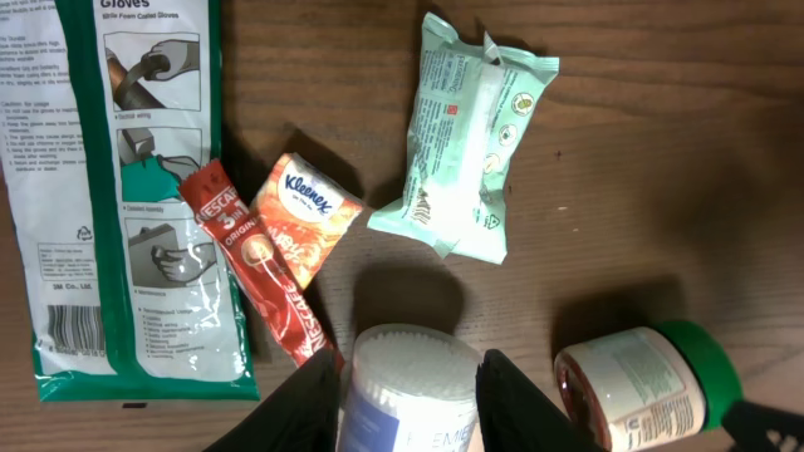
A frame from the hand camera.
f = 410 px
which closer to fingertip, the red coffee stick at x=224, y=219 or the white cotton-swab tub at x=411, y=406 the white cotton-swab tub
Fingertips to the orange Kleenex packet at x=308, y=211, what's the distance? 14.6 cm
